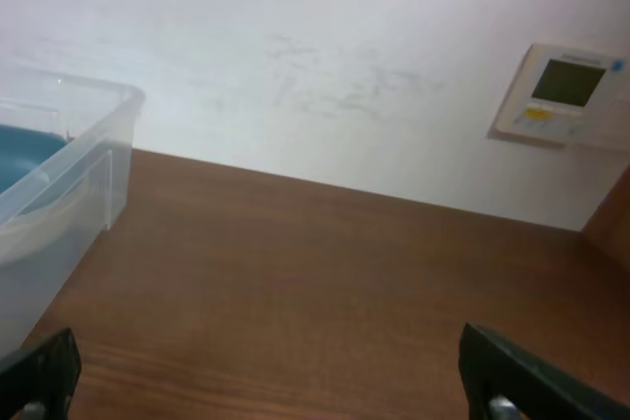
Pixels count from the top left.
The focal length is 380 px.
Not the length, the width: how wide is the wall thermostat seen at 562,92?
13.9 cm
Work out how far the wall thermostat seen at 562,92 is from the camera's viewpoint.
52.5 cm
